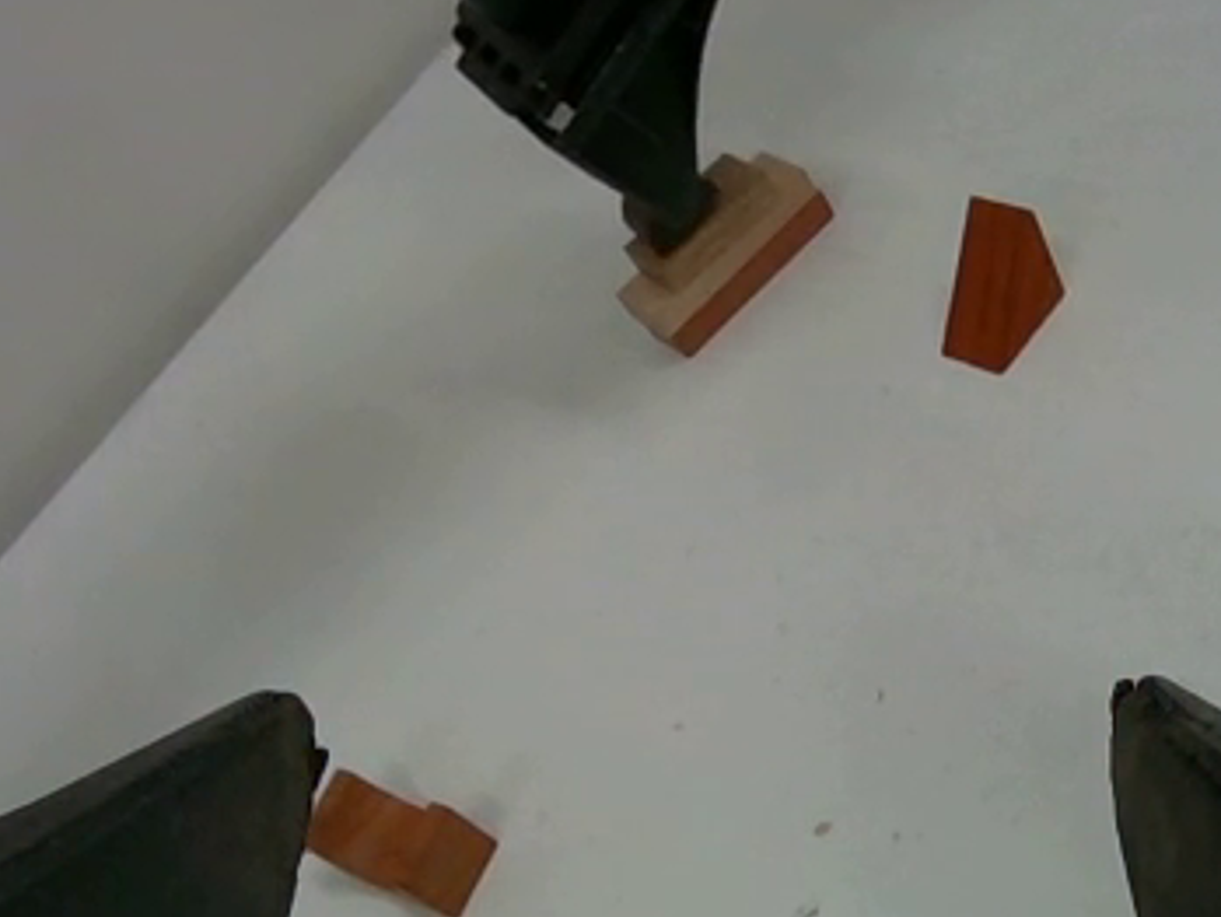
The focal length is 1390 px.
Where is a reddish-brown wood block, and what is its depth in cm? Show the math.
Position in the image: (1009, 288)
Endpoints: (991, 372), (1024, 211)
Size in pixels = √((1024 - 991)² + (372 - 211)²) = 164 px
Physical size ≈ 5.7 cm
Distance from the camera = focal length · physical size / size in pixels = 1390 · 5.7 / 164 = 48.3 cm
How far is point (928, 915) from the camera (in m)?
0.390
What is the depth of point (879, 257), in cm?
56.1
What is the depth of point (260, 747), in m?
0.134
